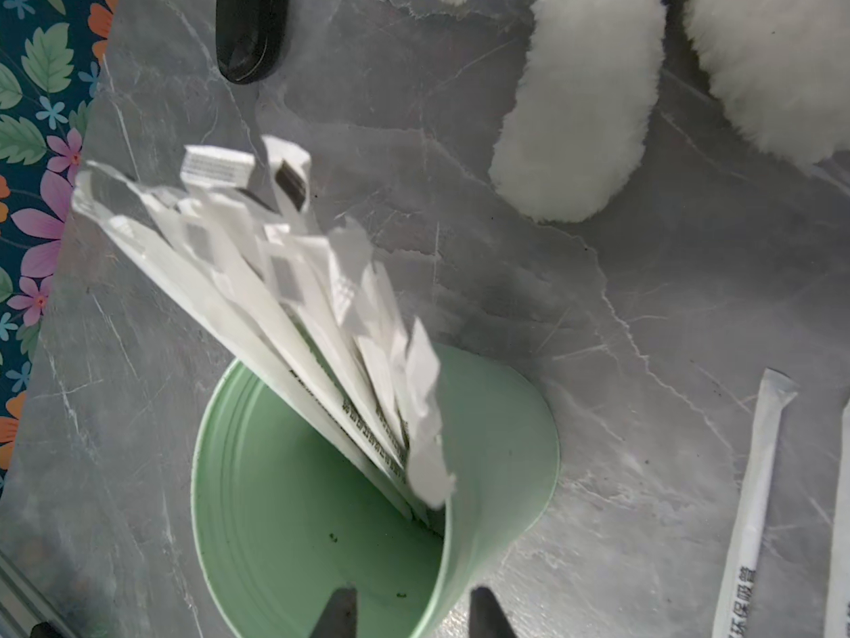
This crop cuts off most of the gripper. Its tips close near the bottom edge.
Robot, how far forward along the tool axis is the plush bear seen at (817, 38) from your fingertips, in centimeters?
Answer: Estimated 14.5 centimeters.
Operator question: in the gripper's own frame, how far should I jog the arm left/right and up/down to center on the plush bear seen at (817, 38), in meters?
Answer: It's 0.159 meters to the right and 0.111 meters up in the gripper's frame.
